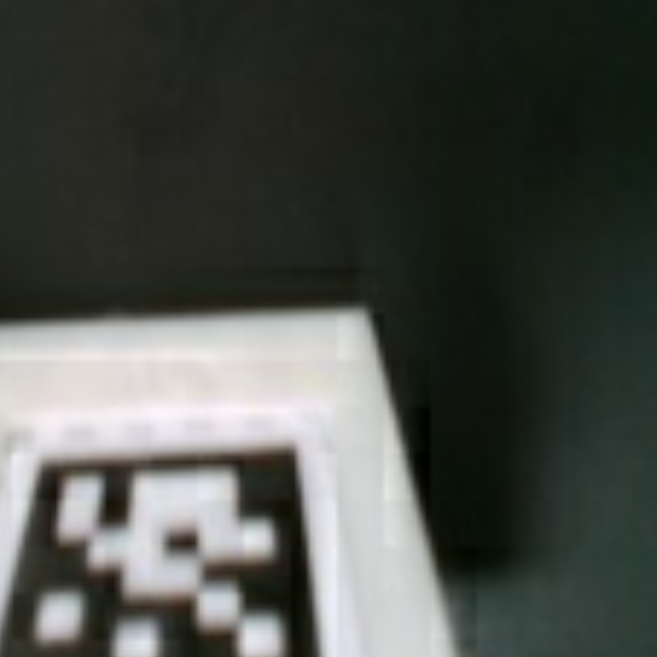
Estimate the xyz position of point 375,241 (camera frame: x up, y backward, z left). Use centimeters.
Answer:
(0.5, -9.0, -0.5)

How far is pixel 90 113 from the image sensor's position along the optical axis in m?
0.08

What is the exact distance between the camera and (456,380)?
0.09 metres

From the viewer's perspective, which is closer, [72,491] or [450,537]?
[72,491]

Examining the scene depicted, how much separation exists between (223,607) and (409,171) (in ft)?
0.12

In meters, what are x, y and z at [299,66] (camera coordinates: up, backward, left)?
(0.014, -0.085, 0.003)

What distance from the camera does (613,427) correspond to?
97 millimetres

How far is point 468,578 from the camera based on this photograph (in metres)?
0.10

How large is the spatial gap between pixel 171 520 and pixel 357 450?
0.02m

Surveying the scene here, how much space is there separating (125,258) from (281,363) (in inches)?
0.67

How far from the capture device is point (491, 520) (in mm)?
98

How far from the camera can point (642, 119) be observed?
90 millimetres

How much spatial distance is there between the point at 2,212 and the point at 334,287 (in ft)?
0.11

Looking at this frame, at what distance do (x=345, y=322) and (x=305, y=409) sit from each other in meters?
0.01

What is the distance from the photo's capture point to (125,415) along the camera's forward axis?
0.249 feet

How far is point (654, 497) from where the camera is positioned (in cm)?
9.9

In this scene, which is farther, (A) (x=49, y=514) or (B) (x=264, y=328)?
(B) (x=264, y=328)

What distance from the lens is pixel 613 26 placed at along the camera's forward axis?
8.8 cm

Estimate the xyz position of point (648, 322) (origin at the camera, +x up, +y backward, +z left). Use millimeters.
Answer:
(0, -95, -32)

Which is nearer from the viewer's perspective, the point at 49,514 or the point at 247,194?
the point at 49,514
